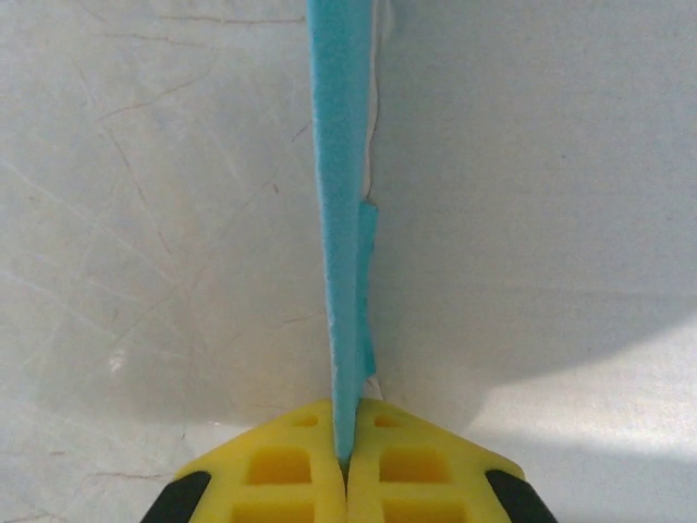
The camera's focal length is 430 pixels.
Of the two, the spot at pixel (452, 167) and the spot at pixel (489, 442), which is closest to the camera? Answer: The spot at pixel (452, 167).
Tell me by how much the spot at pixel (169, 435) is farther from the camera than the spot at pixel (82, 120). (Unit: centimeters) Answer: 2.0 centimetres.
Say the depth of the spot at pixel (136, 293). (Unit: centimeters) Answer: 8.6 centimetres.
Please give distance of the spot at pixel (268, 72) from the spot at pixel (136, 293). (Unit: centimeters) Answer: 5.0 centimetres.
